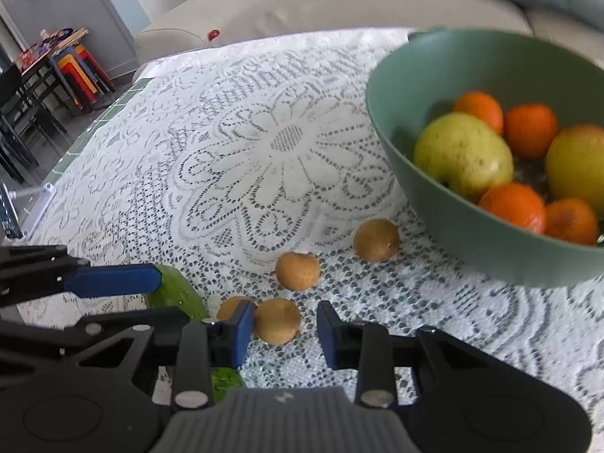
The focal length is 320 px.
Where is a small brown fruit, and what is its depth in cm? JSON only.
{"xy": [375, 240], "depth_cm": 17.1}
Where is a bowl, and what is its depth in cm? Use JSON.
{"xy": [415, 86], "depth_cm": 18.8}
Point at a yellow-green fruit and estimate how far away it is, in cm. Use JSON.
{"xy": [457, 149], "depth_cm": 13.9}
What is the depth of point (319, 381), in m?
0.16
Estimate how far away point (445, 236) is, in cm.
13.6
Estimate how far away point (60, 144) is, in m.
2.22
